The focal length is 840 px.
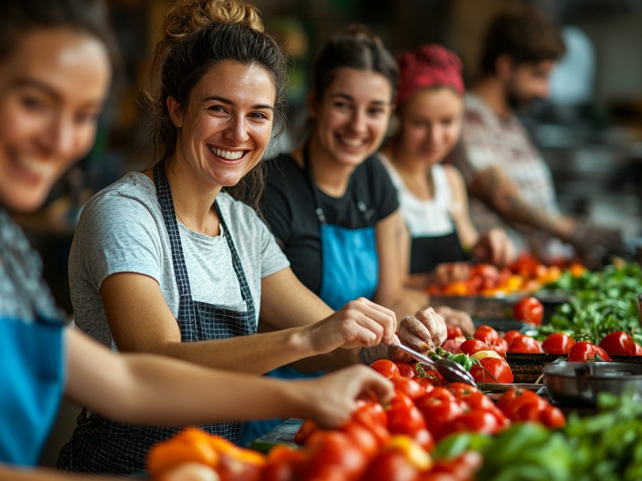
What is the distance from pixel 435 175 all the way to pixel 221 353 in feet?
8.68

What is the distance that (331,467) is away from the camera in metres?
1.30

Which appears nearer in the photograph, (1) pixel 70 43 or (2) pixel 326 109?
(1) pixel 70 43

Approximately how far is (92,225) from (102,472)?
68 centimetres

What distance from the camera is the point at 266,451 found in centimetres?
173

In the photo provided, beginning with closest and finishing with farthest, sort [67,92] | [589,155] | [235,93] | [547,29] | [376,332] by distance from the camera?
[67,92] → [376,332] → [235,93] → [547,29] → [589,155]

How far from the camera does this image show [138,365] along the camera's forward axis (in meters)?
1.66

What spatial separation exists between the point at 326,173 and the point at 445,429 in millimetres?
1842

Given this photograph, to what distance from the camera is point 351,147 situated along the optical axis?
10.9 ft

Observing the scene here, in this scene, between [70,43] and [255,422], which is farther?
[255,422]

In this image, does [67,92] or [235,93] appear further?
[235,93]

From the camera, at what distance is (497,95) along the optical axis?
545 cm

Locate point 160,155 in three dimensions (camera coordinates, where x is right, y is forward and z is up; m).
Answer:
(-0.50, 2.56, 0.26)

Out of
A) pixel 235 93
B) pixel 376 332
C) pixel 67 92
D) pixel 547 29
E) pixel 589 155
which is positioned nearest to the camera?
pixel 67 92

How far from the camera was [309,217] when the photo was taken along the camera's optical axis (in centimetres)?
328

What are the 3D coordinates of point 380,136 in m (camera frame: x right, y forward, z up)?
(0.24, 3.37, 0.42)

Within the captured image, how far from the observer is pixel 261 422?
2.87m

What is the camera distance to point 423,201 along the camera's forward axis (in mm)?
4355

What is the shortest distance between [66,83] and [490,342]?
1.63 meters

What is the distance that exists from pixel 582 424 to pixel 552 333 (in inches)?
52.3

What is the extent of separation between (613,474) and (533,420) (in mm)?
305

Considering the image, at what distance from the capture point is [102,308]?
2302 millimetres

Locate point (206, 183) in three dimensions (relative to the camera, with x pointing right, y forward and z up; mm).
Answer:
(-337, 2459, 170)
